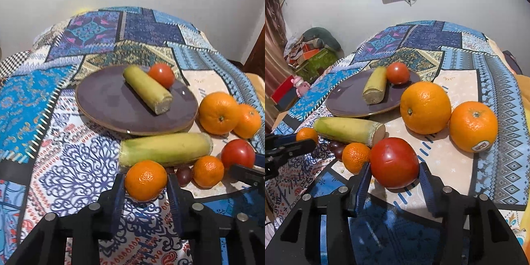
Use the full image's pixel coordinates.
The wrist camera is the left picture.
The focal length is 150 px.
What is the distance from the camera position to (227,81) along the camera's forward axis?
0.926 feet

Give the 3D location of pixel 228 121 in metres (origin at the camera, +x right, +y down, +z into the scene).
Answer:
(0.136, -0.017, 0.184)

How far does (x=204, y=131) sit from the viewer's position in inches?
8.49

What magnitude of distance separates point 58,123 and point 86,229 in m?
0.177

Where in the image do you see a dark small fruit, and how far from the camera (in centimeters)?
(184, 175), 15.0 centimeters

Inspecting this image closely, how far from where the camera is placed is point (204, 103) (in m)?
0.200

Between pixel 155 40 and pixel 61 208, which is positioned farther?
pixel 155 40

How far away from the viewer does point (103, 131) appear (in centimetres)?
19.4

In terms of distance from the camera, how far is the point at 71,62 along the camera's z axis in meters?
0.320

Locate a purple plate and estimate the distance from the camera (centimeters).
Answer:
(107, 103), 22.1 centimeters

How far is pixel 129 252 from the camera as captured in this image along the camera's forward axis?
9.8 centimetres

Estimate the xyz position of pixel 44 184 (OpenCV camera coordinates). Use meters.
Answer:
(-0.095, 0.053, 0.134)

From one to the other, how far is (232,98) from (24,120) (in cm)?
32.5

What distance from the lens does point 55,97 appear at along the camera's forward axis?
228mm

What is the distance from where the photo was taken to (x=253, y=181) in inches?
4.36

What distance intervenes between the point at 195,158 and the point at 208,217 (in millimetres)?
102

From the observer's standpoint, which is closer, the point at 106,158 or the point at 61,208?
the point at 61,208

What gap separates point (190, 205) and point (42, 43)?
65.4 cm

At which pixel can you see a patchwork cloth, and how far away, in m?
(23, 118), 0.196 m

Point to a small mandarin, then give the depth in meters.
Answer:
(145,181), 0.105 meters

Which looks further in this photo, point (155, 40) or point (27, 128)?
point (155, 40)
